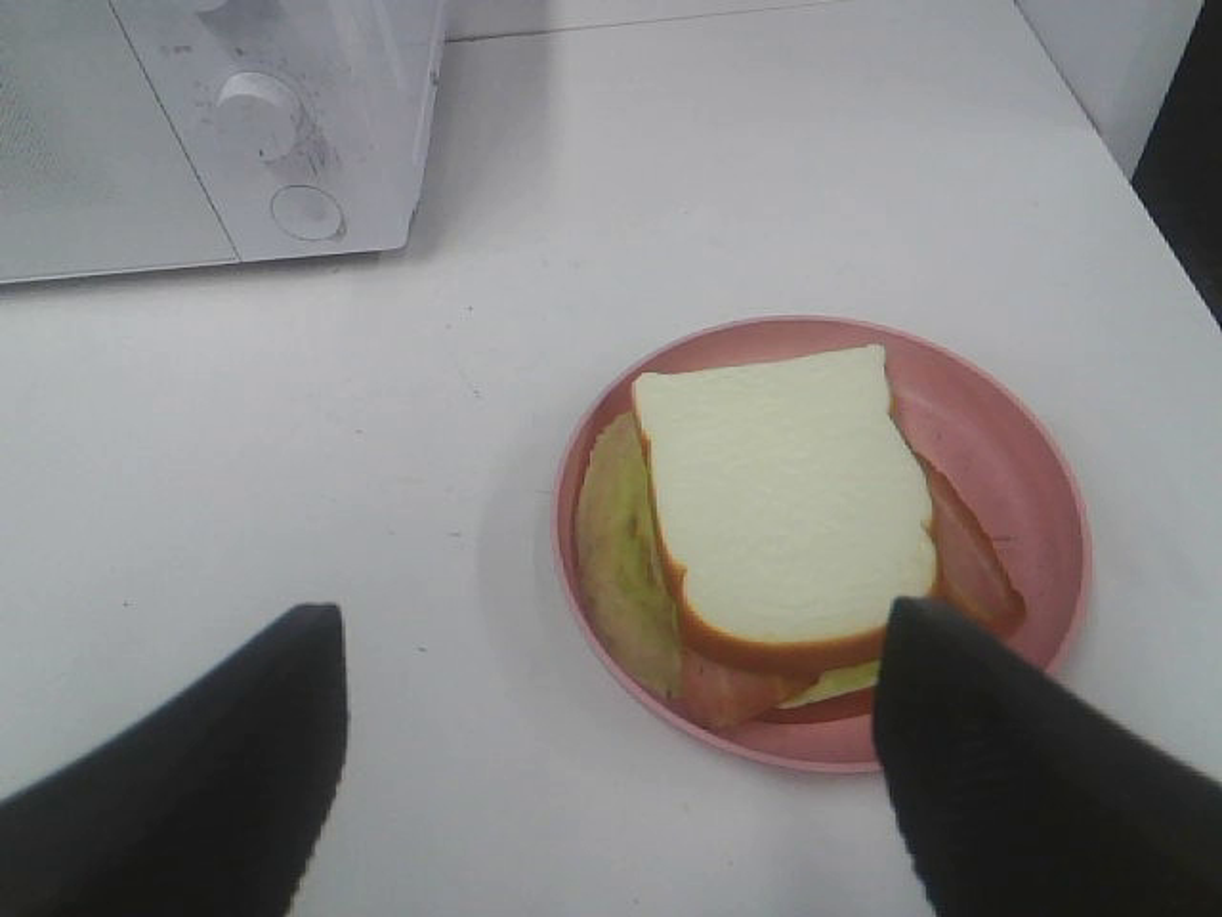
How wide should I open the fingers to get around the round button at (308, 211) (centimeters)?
3.5cm
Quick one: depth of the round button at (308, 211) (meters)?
0.502m
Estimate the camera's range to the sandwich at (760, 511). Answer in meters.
0.357m
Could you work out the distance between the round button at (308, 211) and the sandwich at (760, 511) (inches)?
11.7in
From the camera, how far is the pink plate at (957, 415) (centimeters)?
42.7cm
